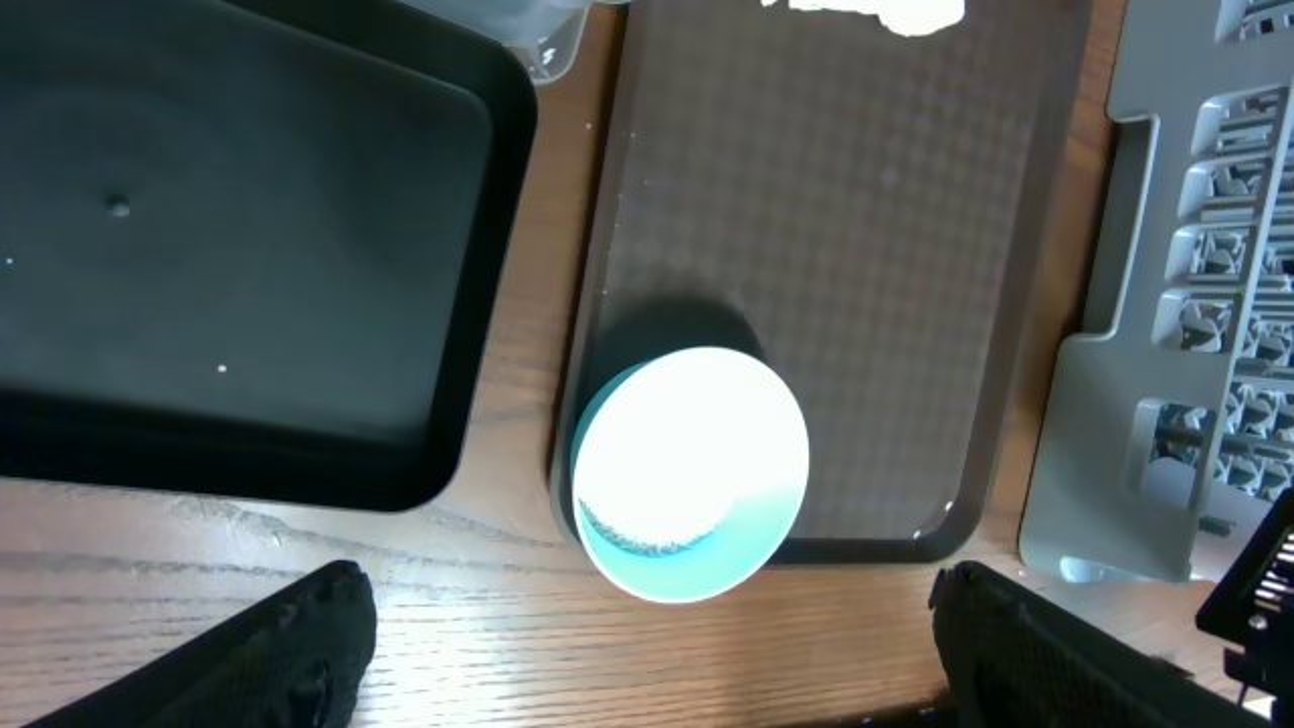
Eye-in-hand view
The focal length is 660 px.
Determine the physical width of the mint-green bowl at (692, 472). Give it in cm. Roughly 11.6 centimeters.
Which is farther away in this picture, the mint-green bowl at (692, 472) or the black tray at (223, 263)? The mint-green bowl is the farther one.
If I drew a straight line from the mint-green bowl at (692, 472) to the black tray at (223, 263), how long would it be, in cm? 22.5 centimeters
